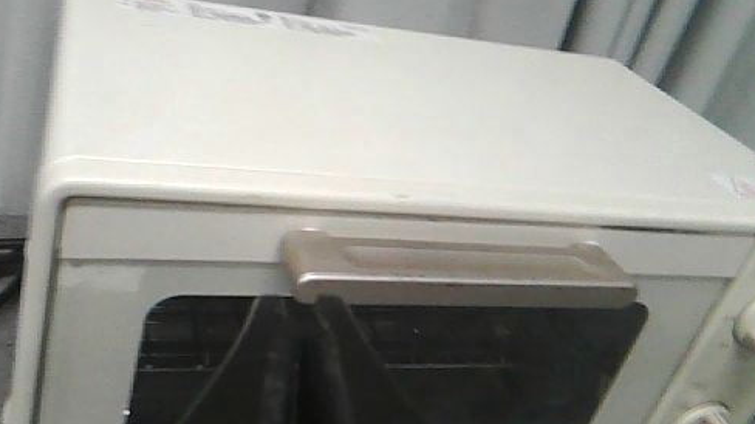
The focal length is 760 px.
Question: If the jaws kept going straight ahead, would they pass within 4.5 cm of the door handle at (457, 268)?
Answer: No.

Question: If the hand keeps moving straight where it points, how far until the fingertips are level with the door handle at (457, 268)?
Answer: 13.7 cm.

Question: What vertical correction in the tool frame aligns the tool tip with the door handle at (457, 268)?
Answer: 6.6 cm down.

